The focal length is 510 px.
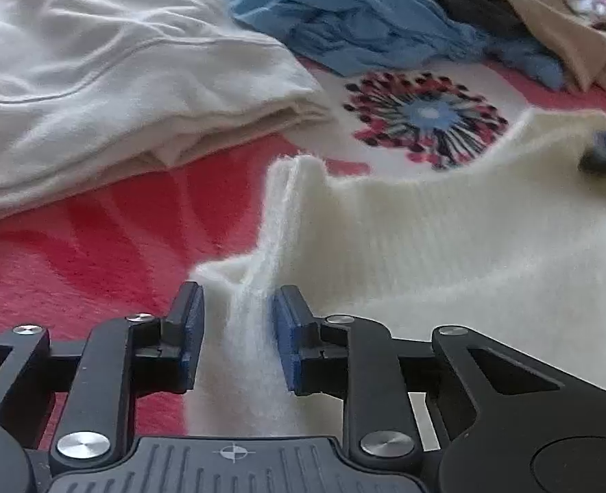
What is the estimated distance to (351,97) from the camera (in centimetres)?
35.3

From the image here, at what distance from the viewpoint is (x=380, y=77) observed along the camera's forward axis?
0.38 m

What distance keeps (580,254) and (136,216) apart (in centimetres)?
20.5

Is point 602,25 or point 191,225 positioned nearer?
point 191,225

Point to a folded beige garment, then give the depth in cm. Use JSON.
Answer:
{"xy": [97, 55], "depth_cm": 27.2}

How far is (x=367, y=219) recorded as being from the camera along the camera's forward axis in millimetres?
197

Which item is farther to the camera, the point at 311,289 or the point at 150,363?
the point at 311,289

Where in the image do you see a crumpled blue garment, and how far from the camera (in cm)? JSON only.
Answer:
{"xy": [358, 20], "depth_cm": 37.5}

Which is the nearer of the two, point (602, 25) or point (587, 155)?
point (587, 155)

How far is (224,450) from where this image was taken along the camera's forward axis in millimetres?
65

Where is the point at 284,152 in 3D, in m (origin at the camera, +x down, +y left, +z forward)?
(-0.053, 0.010, 0.287)

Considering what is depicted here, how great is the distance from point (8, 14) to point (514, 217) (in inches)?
14.27

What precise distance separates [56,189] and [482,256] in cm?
19.1

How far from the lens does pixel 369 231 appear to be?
0.20 m

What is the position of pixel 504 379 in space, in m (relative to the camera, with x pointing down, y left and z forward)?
(0.025, -0.038, 0.088)

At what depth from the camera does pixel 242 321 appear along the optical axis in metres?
0.16

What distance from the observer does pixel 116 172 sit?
242mm

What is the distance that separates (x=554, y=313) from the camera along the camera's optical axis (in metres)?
0.19

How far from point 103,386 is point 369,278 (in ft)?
0.41
